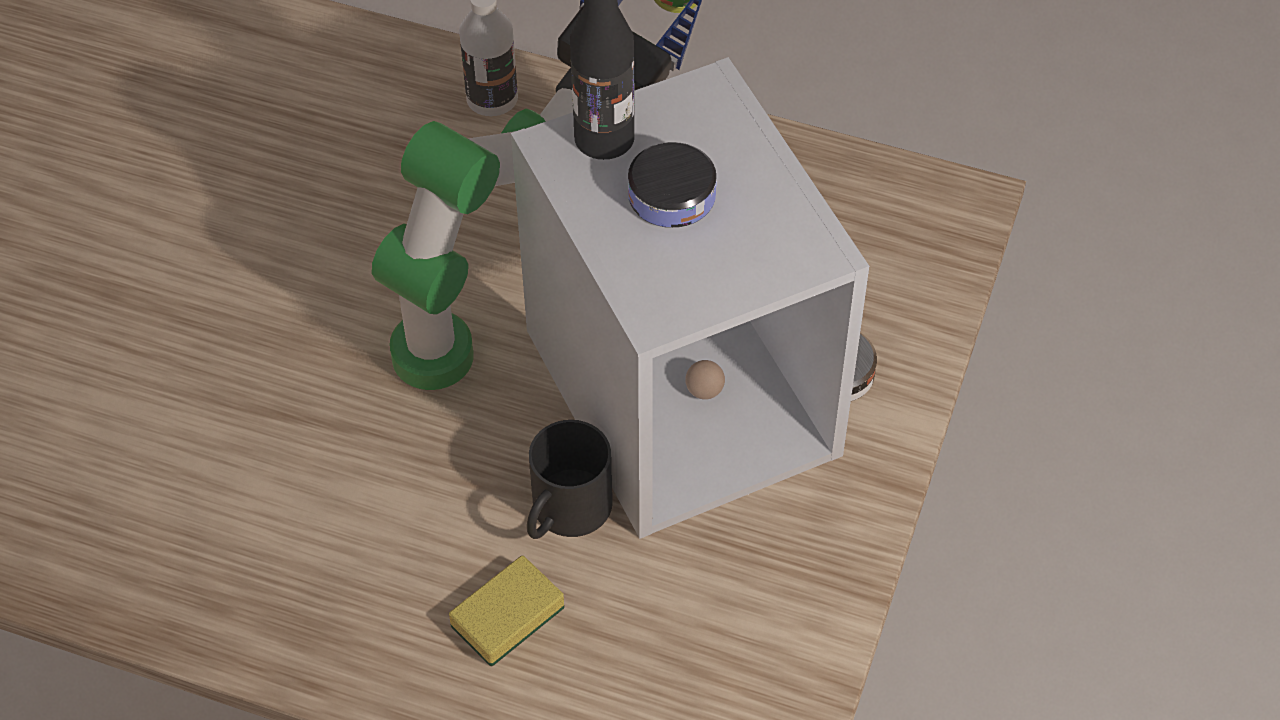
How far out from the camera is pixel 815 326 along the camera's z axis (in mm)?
2141

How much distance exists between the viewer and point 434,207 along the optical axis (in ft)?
7.004

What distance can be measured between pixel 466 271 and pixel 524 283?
3.56 inches

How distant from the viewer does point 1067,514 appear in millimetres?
3121

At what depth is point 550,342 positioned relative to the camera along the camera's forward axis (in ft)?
7.406

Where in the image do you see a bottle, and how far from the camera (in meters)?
(488, 59), 2.457 meters

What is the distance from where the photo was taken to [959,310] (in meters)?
2.365

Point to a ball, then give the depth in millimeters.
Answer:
(705, 379), 2246 millimeters

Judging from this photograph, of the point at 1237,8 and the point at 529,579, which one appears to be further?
the point at 1237,8

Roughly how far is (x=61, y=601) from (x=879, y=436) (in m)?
0.877

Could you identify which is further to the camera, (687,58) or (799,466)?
(687,58)

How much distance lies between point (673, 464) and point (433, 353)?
29.0 centimetres

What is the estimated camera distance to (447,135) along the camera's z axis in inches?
83.62

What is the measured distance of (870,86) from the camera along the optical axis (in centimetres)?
362.1

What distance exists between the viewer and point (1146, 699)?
2945mm

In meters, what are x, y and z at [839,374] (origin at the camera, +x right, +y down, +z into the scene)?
(0.202, 0.015, 2.125)

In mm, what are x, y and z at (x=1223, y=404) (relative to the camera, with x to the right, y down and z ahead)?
(901, 69, 3234)

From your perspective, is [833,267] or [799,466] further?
[799,466]

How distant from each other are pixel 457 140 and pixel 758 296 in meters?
0.373
